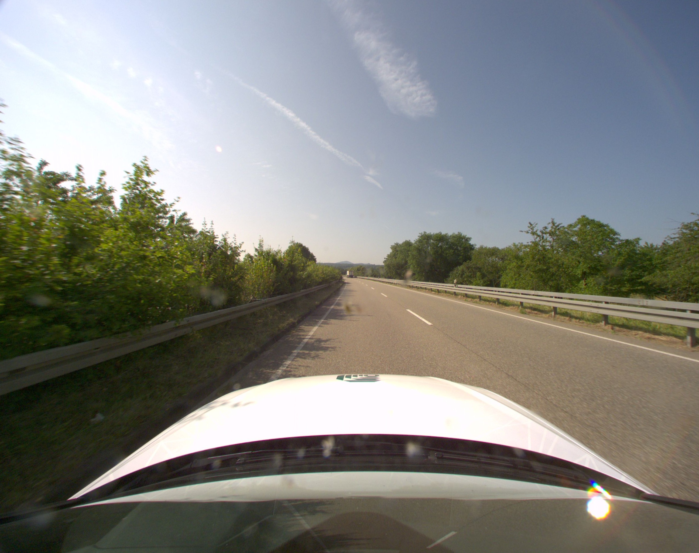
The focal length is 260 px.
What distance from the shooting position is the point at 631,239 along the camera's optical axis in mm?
33500

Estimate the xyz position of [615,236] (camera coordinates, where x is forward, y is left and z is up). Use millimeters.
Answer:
(32731, -32678, 4679)

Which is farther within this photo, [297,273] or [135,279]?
[297,273]

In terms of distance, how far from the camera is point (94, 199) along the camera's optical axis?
3.12 m

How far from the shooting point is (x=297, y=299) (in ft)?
42.2

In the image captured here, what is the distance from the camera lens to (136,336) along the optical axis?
3088mm

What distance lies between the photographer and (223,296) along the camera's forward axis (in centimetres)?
583

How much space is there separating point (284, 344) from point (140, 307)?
130 inches

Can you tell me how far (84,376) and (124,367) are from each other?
0.48m

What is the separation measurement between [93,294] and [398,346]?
4986mm

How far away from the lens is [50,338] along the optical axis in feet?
7.82

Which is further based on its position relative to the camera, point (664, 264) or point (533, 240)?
point (533, 240)

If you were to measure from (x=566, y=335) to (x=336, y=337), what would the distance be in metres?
5.83

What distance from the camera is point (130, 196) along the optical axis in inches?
148

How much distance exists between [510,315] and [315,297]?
10722mm

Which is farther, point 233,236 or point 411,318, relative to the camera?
point 411,318

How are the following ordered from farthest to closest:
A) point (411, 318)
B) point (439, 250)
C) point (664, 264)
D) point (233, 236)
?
point (439, 250) → point (664, 264) → point (411, 318) → point (233, 236)

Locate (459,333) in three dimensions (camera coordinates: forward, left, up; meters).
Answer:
(7.02, -2.83, -1.55)

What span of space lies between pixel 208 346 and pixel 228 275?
73.2 inches

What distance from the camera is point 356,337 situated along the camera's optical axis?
6.68 meters

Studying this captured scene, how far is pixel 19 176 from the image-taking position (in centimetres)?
223

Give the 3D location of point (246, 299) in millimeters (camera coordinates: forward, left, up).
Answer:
(7384, 3051, -692)

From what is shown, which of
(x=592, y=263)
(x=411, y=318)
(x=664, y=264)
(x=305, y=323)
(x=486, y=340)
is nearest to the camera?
(x=486, y=340)
